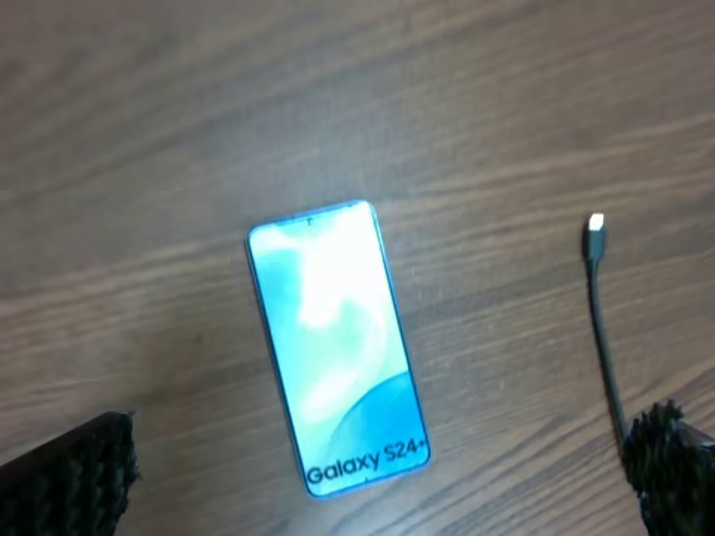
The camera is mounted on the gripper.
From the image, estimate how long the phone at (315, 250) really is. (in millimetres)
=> About 157 millimetres, I think.
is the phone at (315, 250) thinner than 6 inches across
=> yes
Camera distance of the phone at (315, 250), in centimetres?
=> Close to 27.8 centimetres.
